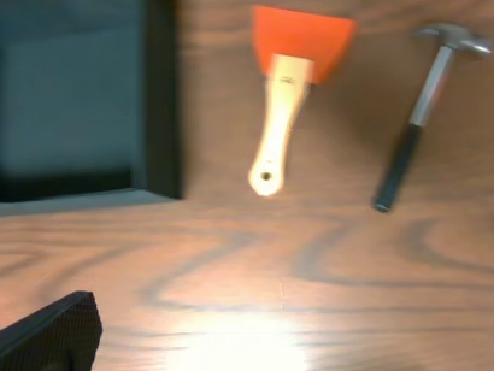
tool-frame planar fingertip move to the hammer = right by 6.4 inches; up by 1.6 inches
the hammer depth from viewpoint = 14.1 inches
